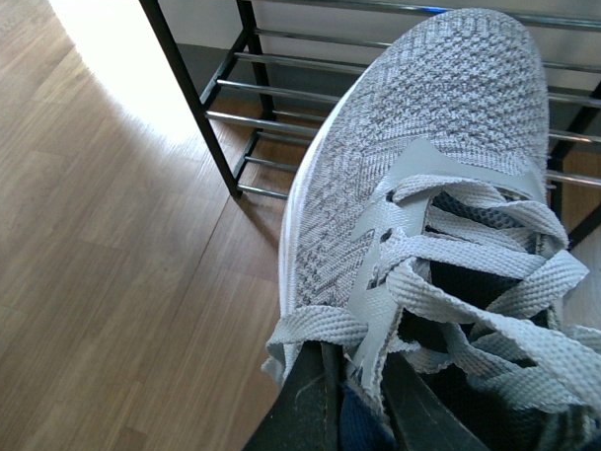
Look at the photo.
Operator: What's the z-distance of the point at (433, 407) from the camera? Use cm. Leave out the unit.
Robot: 6.4
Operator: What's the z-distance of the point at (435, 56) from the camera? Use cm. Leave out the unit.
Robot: 14.3
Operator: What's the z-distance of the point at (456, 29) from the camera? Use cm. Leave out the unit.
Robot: 14.8
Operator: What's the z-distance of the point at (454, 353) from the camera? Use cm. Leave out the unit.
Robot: 9.3
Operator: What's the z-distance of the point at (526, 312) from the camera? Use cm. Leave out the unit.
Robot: 8.8
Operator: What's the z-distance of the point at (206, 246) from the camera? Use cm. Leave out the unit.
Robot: 67.3
